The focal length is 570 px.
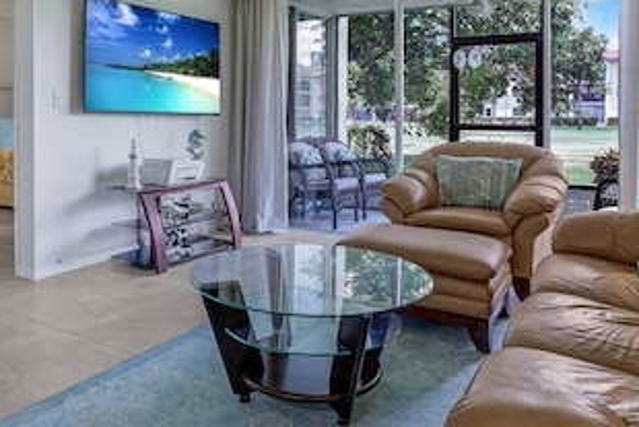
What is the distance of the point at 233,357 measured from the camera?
2231 millimetres

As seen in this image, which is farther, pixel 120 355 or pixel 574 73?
pixel 574 73

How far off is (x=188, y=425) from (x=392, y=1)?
4342 mm

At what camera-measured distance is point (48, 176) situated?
3717mm

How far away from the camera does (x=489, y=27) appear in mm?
4699

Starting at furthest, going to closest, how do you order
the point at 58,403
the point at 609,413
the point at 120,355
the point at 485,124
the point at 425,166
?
the point at 485,124 > the point at 425,166 > the point at 120,355 > the point at 58,403 > the point at 609,413

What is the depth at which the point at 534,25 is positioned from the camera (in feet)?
14.8

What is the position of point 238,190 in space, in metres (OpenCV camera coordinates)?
(-0.80, -0.24, 5.48)

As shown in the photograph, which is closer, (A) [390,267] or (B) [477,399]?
(B) [477,399]

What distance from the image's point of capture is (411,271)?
2.66 meters

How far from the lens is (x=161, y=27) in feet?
14.2

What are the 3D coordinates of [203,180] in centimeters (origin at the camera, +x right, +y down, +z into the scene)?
(-93, -28, 444)

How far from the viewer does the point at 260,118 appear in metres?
5.23

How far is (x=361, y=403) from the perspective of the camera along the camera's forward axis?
234 centimetres

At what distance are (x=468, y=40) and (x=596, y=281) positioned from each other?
294 centimetres

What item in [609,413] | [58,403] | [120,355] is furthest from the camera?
[120,355]

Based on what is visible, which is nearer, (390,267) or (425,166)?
(390,267)

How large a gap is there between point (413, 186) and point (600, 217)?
1.11 meters

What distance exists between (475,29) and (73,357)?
3.90 m

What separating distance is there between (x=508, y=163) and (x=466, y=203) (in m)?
0.36

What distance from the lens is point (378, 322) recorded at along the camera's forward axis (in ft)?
8.18

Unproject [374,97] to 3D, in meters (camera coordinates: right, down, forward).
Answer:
(0.50, -1.11, 5.35)

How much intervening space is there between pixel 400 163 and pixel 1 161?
428 centimetres
